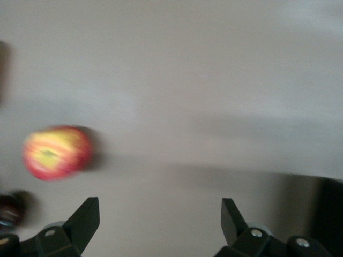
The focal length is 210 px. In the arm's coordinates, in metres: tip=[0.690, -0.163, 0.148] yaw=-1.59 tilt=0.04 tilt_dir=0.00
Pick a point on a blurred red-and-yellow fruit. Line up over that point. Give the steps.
Blurred red-and-yellow fruit: at (56, 153)
Where the gripper would land: (166, 167)
Gap right in the picture ≈ -0.132 m
Gap up in the picture ≈ 0.032 m
Picture right, in the arm's axes = (cos(yaw), sin(yaw)) = (cos(-1.59), sin(-1.59)) = (-0.019, -1.000)
Picture up, in the arm's axes = (-sin(yaw), cos(yaw)) = (1.000, -0.019)
Move = gap right * picture right + gap up * picture up = -0.132 * (-0.019, -1.000) + 0.032 * (1.000, -0.019) = (0.035, 0.131) m
Target = tip + move = (0.690, -0.163) + (0.035, 0.131) = (0.725, -0.032) m
Length of the move = sqrt(0.035^2 + 0.131^2) = 0.136 m
Lined up before moving (within 0.02 m)? 0.136 >= 0.02, so no
